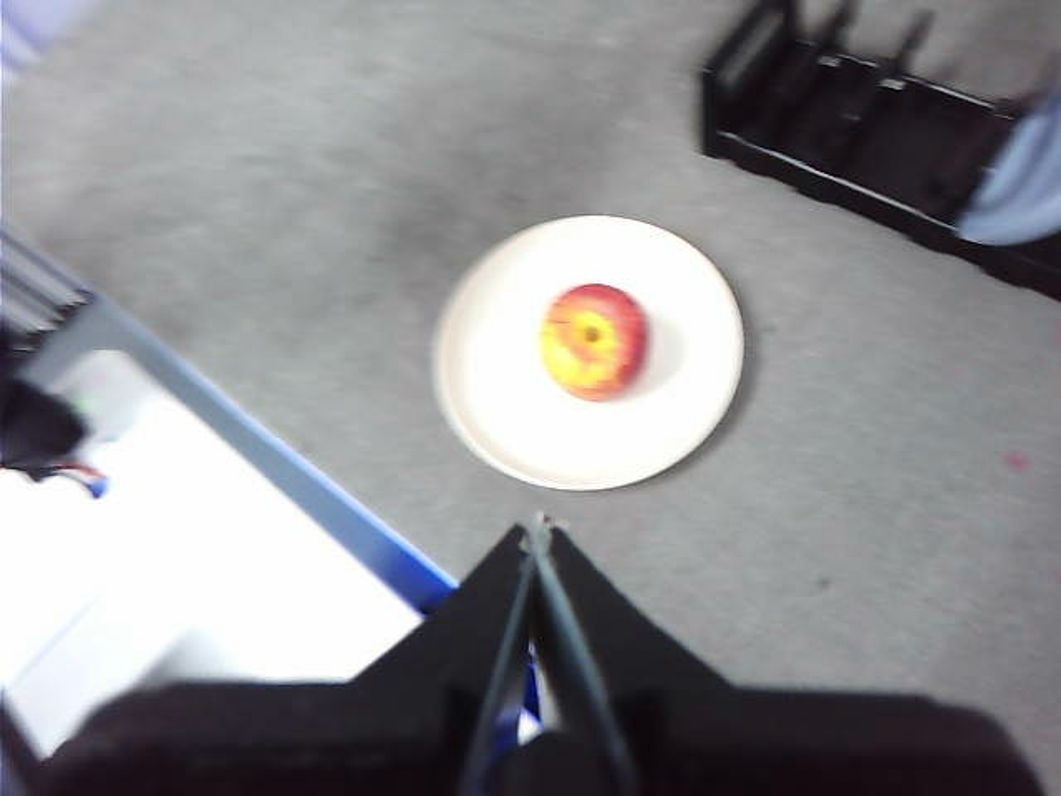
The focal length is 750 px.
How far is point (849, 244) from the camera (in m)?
0.510
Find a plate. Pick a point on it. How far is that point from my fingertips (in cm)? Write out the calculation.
Where the fingertips would meet: pixel (543, 539), depth ≈ 13.4 cm
Plate: pixel (551, 438), depth ≈ 49.0 cm
Ahead = object depth - fingertip depth = 49.0 - 13.4 = 35.6 cm
Right of the fingertips ≈ 0.5 cm
Down from the fingertips ≈ 0.2 cm
Distance = √(ahead² + right² + down²) = √(35.6² + 0.5² + 0.2²) = 35.6 cm
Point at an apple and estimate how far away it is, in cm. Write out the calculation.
Pixel: (594, 330)
Edge pixels: (555, 379), (633, 301)
Span in pixels = √((633 - 555)² + (379 - 301)²) = 110 px
Actual span ≈ 6.8 cm
Depth = focal length × actual span / span in pixels = 750 × 6.8 / 110 = 46.4 cm
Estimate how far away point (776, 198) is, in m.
0.536
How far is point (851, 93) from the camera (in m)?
0.552
